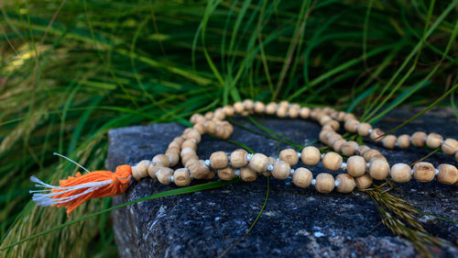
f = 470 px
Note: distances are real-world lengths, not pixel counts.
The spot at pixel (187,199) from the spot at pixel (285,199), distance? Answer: around 1.6 inches
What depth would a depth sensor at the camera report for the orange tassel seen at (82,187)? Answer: around 8.0 inches
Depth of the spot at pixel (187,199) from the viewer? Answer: around 7.9 inches
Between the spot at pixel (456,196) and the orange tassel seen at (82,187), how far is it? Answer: around 6.3 inches
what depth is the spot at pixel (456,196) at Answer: around 7.8 inches
